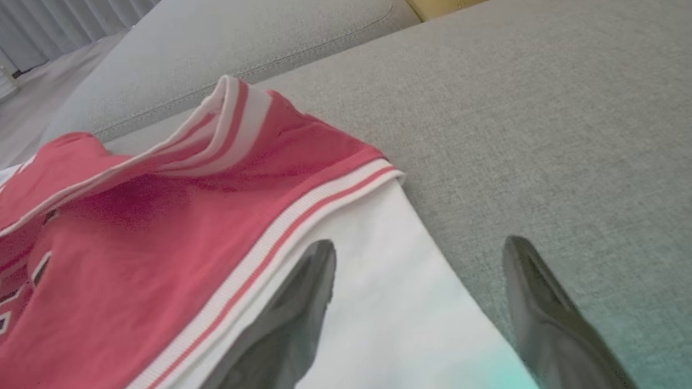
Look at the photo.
In this picture, how far from the camera is the point at (x=405, y=121)?
(A) 21.3 cm (B) 101.4 cm (C) 9.8 cm (D) 46.5 cm
=> A
Order the point at (x=399, y=37) and the point at (x=122, y=329) by distance to the camera: which is closest?
(A) the point at (x=399, y=37) (B) the point at (x=122, y=329)
=> B
Find the distance between the point at (x=13, y=70) and the camera.
(A) 740.7 cm (B) 366.9 cm
=> B
camera to the point at (x=60, y=364) distance pls
(A) 10.0 cm (B) 6.1 cm (C) 27.0 cm (D) 16.5 cm
=> D
Tell me the distance from the viewpoint to the point at (x=70, y=8).
(A) 185.5 cm (B) 346.7 cm
=> B
